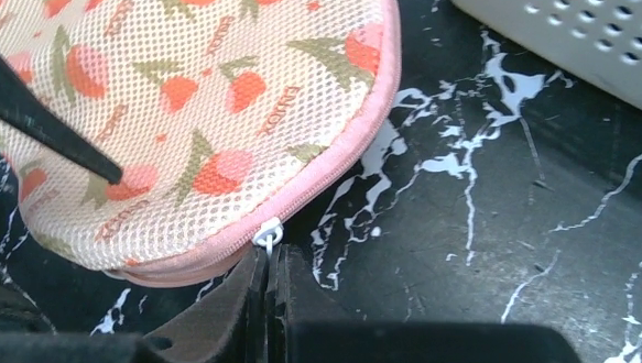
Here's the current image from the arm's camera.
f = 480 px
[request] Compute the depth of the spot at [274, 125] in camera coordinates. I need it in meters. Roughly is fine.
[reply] 0.17 m or so.
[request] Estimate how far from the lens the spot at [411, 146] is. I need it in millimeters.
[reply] Depth: 234 mm.
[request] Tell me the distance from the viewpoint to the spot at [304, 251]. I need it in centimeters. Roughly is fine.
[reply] Roughly 23 cm.
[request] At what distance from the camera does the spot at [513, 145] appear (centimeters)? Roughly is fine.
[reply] It's roughly 22 cm from the lens.
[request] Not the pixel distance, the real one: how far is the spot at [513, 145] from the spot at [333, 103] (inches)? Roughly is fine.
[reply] Somewhere around 4 in.
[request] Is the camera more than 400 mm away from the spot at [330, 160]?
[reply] No
